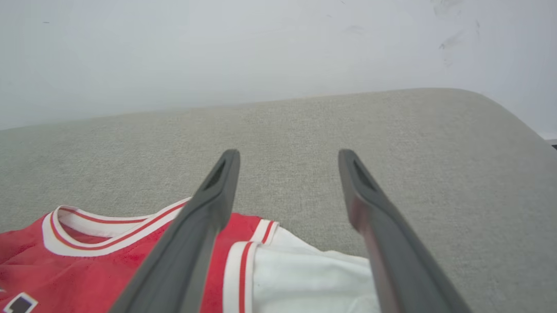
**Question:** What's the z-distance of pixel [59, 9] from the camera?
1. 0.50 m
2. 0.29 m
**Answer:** 1. 0.50 m

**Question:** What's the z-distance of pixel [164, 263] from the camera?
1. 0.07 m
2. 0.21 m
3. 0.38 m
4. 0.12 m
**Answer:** 1. 0.07 m

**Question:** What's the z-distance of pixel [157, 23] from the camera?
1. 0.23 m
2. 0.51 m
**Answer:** 2. 0.51 m

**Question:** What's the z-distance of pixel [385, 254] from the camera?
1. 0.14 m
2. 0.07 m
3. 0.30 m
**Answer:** 2. 0.07 m

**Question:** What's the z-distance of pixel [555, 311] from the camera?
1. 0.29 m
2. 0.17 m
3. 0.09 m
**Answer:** 2. 0.17 m

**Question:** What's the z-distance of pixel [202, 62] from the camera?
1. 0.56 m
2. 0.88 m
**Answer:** 1. 0.56 m

